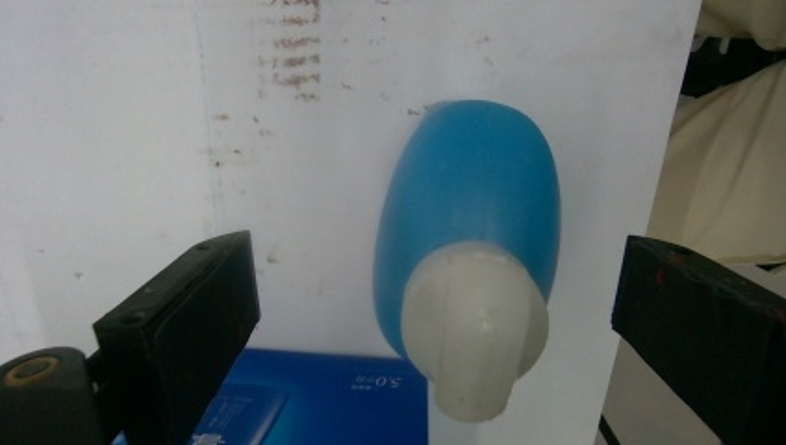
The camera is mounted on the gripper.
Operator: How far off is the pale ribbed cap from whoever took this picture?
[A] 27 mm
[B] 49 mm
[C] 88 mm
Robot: C
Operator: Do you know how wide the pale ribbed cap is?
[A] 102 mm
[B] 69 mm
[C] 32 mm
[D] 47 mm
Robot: C
